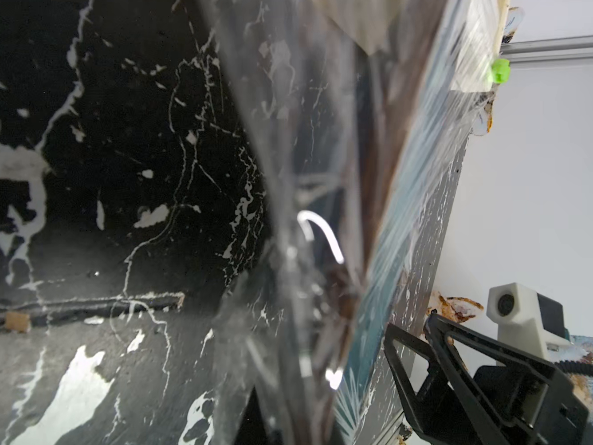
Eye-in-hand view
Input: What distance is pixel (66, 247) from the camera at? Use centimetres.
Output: About 10.3 centimetres
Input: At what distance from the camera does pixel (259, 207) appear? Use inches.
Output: About 6.8 inches
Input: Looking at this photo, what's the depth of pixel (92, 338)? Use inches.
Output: About 4.6 inches
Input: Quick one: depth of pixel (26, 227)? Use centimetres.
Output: About 9.3 centimetres
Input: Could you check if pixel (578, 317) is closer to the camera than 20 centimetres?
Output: No
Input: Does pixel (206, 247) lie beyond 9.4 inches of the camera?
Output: No
